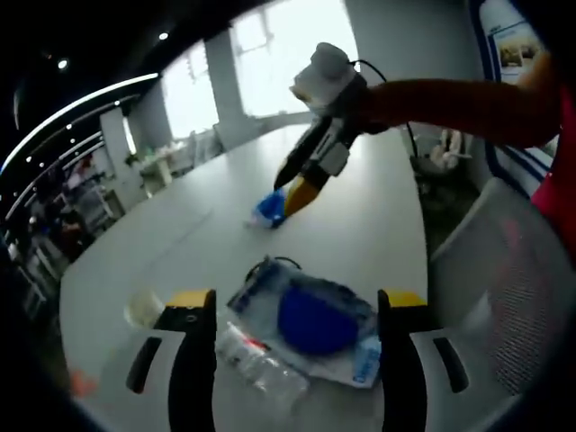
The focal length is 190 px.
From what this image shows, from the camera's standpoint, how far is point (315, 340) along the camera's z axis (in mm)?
191

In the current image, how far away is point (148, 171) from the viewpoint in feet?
8.831

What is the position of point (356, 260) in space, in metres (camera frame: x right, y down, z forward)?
(0.107, 0.085, 0.317)

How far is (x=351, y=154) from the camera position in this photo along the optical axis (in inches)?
32.06

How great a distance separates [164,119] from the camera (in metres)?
3.304

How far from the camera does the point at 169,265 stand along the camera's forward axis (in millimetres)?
368

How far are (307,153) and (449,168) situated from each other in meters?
1.480

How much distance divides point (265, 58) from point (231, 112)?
1.026 meters

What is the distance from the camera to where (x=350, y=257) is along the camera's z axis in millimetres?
325

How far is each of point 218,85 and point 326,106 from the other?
10.727 ft

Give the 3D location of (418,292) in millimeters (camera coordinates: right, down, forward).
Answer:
(191, 124, 232)

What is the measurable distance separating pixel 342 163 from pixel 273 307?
0.197 m

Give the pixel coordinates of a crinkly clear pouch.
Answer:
(274, 374)

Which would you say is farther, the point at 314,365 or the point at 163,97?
the point at 163,97

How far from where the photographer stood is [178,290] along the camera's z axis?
0.996 feet

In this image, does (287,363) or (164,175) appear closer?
(287,363)

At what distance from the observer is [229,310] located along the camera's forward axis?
0.222 metres

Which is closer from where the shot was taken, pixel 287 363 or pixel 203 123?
pixel 287 363
